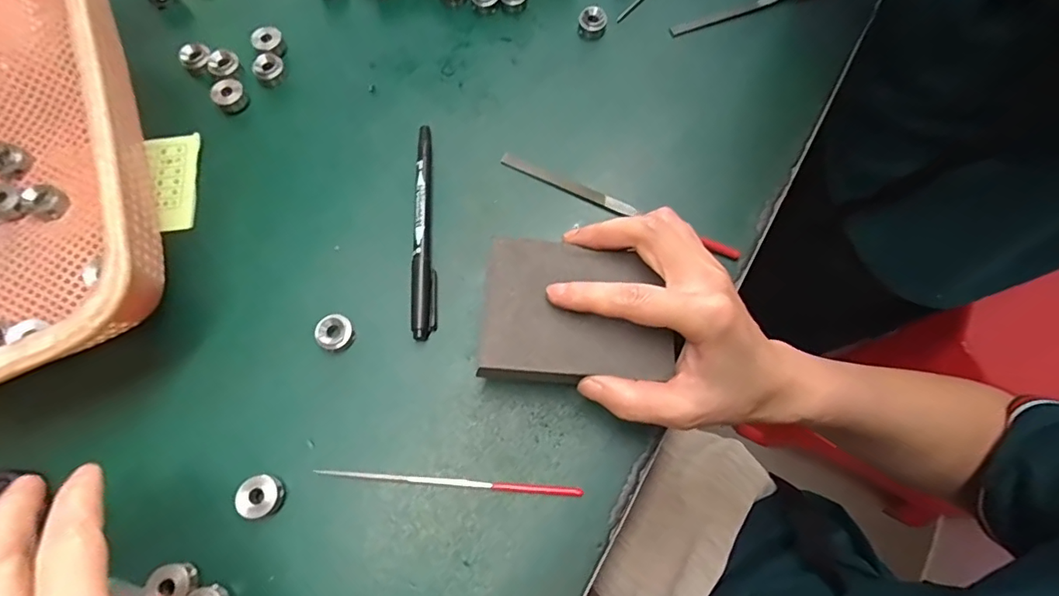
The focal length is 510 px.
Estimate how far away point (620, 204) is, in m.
0.307
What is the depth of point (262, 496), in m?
0.247
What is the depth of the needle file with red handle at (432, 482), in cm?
26.1
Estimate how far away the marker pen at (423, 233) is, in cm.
30.4
